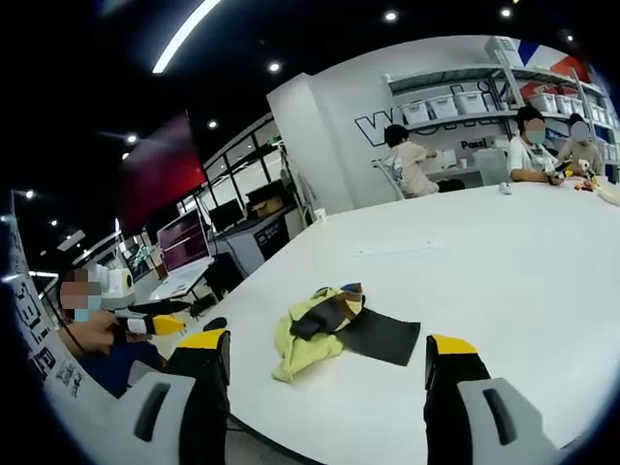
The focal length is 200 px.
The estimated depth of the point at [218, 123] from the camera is 3.16 m.
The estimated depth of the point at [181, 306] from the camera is 0.29 m.
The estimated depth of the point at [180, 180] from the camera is 0.66 m.
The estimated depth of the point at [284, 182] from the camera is 2.84 m.
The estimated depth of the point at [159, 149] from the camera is 0.59 m.
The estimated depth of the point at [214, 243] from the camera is 2.72 m.
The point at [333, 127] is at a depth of 2.59 m.
